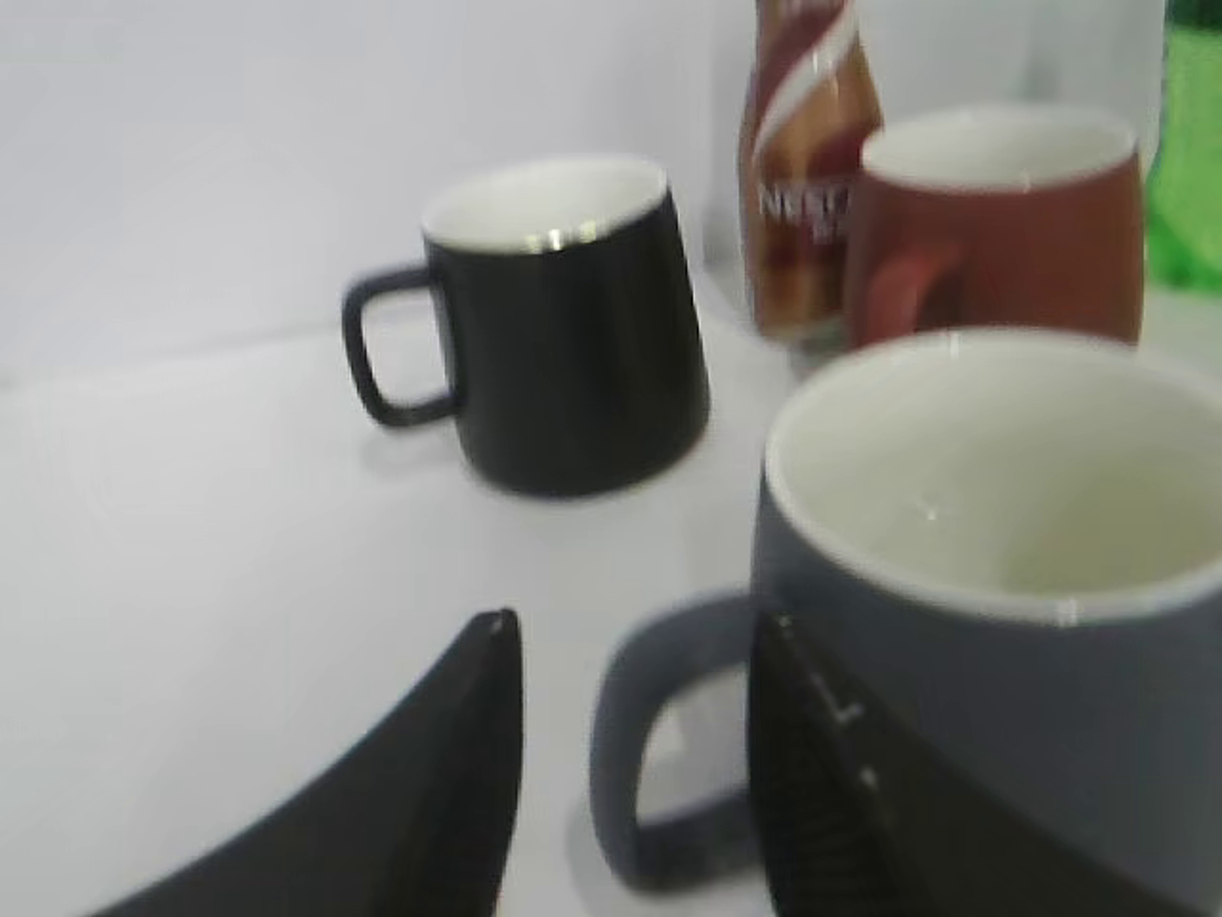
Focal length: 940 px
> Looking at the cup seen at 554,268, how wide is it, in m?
0.111 m
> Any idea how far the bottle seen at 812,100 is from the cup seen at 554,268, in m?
0.126 m
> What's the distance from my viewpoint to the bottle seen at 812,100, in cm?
33.1 cm
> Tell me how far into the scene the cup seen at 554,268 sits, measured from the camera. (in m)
0.270 m
